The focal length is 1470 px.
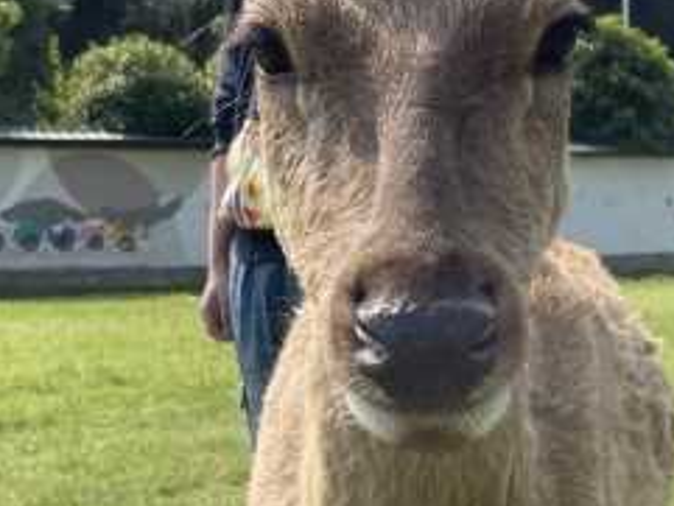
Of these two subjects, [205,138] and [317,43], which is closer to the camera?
[317,43]

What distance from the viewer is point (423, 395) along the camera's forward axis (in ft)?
7.73

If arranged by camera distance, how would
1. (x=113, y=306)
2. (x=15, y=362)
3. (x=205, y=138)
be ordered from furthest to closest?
1. (x=205, y=138)
2. (x=113, y=306)
3. (x=15, y=362)

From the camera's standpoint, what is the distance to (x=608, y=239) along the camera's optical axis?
33.4 meters

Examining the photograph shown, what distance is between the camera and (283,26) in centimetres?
288

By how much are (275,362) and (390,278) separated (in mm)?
2278

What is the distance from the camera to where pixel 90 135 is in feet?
98.7

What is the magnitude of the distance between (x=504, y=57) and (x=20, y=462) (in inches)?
317

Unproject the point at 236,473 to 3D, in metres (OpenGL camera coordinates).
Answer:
(-0.70, -1.53, -10.12)

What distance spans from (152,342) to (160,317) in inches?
144

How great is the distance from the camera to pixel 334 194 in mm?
2783

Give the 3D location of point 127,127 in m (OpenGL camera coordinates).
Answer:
(-4.45, 2.67, -31.22)

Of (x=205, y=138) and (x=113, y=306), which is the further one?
(x=205, y=138)

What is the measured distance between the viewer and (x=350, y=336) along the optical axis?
95.7 inches

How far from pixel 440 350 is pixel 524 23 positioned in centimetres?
78

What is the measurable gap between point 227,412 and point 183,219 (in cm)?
1823

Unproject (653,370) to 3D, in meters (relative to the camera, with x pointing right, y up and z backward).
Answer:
(1.11, -0.41, -5.17)

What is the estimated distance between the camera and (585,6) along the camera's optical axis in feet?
10.1

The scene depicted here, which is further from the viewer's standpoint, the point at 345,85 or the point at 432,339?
the point at 345,85

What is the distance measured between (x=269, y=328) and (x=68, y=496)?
4899 mm

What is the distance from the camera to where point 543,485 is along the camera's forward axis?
11.0ft

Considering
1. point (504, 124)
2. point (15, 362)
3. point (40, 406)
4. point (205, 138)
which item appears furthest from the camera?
point (205, 138)

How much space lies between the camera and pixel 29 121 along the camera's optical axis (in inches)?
1687
